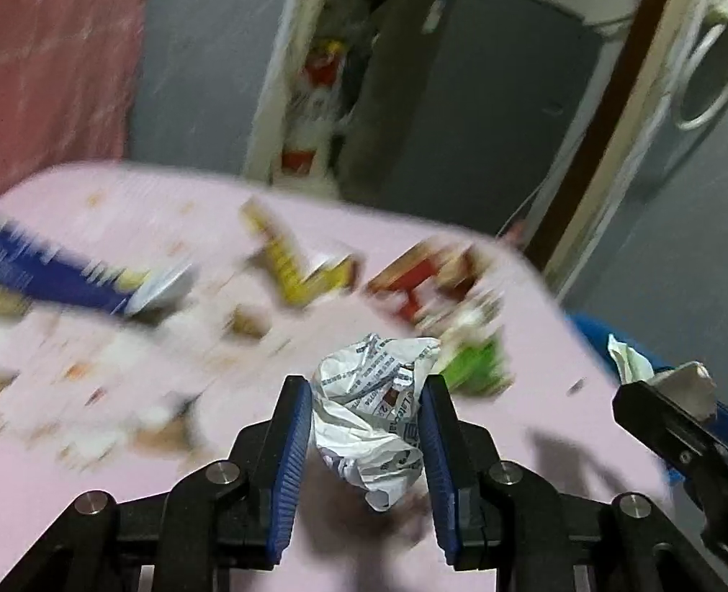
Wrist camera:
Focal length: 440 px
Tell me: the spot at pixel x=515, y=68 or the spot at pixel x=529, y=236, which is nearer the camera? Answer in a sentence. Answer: Pretty sure it's the spot at pixel x=515, y=68.
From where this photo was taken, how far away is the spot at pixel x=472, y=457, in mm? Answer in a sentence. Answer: It's roughly 83 mm from the lens.
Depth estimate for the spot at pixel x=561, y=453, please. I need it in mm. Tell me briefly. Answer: 219 mm from the camera.
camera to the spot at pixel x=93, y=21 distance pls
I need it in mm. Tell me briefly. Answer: Approximately 307 mm.
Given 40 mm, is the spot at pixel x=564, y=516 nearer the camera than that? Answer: no
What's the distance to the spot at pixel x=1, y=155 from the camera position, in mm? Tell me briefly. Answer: Somewhere near 235 mm.
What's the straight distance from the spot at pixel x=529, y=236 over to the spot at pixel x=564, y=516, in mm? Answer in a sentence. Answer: That's roughly 1270 mm.
